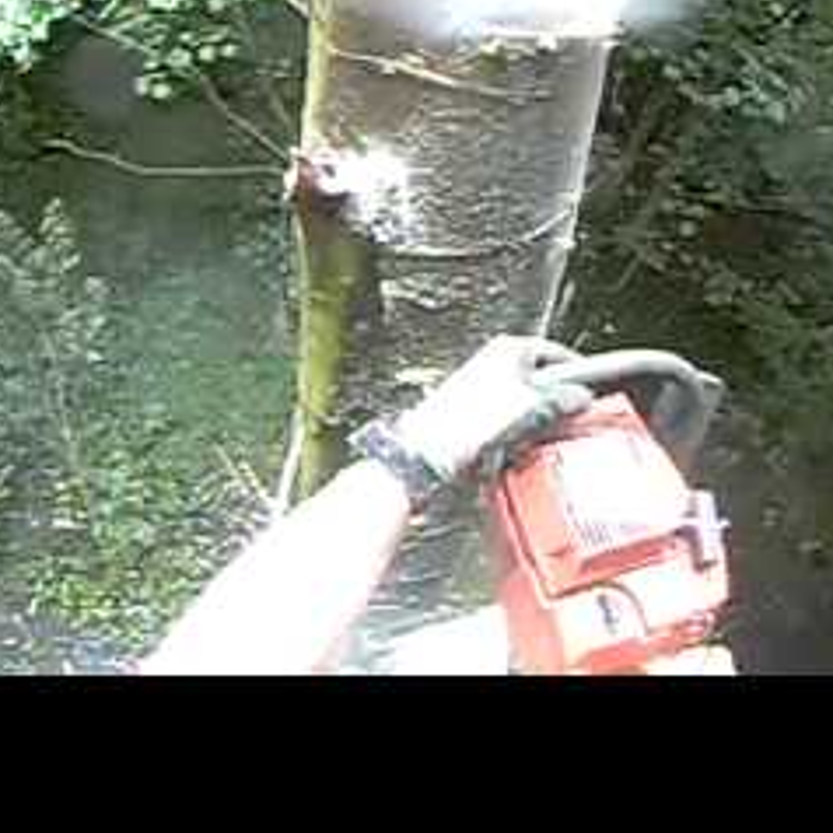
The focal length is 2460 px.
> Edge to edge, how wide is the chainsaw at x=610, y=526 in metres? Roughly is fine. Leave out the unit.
0.3
